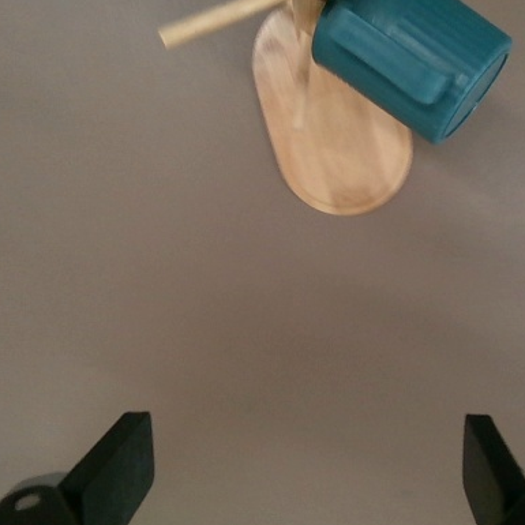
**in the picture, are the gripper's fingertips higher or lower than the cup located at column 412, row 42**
Lower.

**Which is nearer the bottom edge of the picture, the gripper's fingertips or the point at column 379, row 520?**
The point at column 379, row 520.

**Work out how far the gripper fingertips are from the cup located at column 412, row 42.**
0.202 meters.

